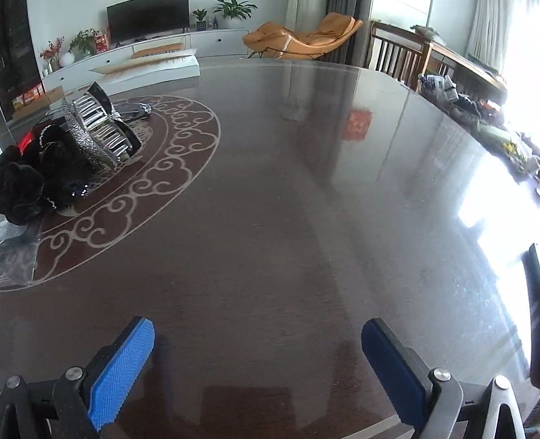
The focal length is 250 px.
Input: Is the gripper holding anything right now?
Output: No, nothing between the fingers.
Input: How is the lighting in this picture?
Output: Bright light comes in from the right, leaving strong glare on the glossy tabletop.
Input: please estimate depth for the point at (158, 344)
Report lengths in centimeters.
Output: 10.6 cm
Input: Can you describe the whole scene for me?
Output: An open gripper with blue pads is over a glossy dark brown table that has a round section with a scroll pattern. On the left of the table are black and silver items and a white box-like stack. Behind it are a TV on a white cabinet, some plants, a tan lounge chair and a cluttered area by a bright window.
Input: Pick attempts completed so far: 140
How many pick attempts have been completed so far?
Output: 140 pick attempts have been completed so far.
